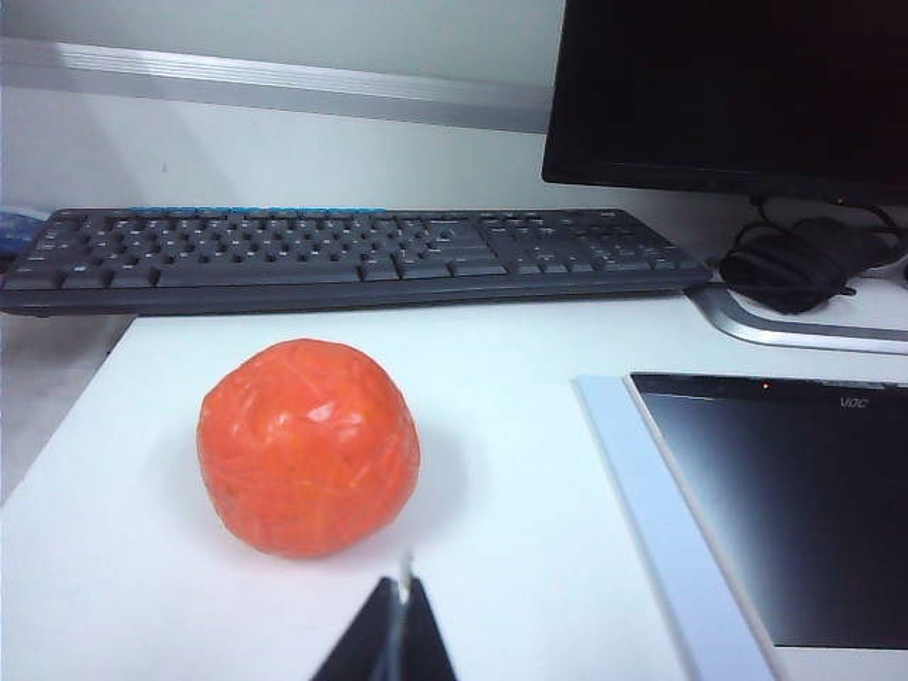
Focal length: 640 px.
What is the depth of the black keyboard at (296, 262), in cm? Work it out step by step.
Physical size ≈ 43.2 cm
Edge pixels: (14, 262), (698, 262)
Apparent size = 698 - 14 = 684 px
Distance from the camera = focal length × physical size / apparent size = 640 × 43.2 / 684 = 40.4 cm
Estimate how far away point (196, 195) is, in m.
0.568
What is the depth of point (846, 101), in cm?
38.8
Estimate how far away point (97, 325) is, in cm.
45.4
